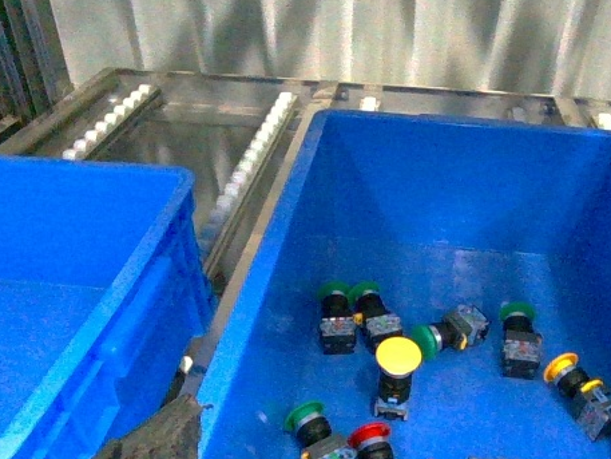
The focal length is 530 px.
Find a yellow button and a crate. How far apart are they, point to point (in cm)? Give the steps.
Yellow button: pixel (400, 356), depth ≈ 49.6 cm
Crate: pixel (76, 296), depth ≈ 62.0 cm
Difference in the image plane ≈ 37.5 cm
Depth difference = 62.0 - 49.6 = 12.4 cm
Straight-line distance = sqrt(difference in the image plane^2 + depth difference^2) = sqrt(37.5^2 + 12.4^2) = 39.5 cm
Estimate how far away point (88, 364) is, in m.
0.35
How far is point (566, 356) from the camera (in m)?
0.54
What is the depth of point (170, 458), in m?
0.09
